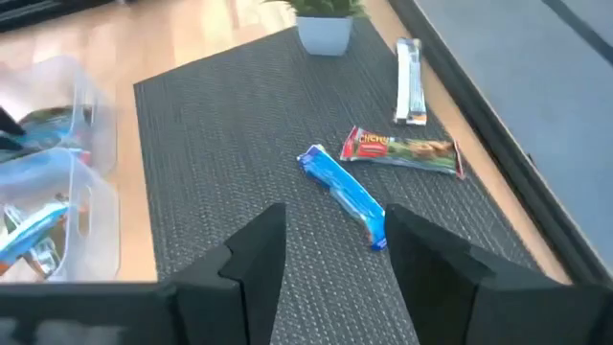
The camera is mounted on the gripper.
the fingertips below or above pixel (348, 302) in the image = above
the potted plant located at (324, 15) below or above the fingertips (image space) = above
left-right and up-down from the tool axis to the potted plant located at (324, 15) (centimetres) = 1.0 to the right, then 10.2 up
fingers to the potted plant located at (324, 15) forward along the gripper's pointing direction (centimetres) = 32.2
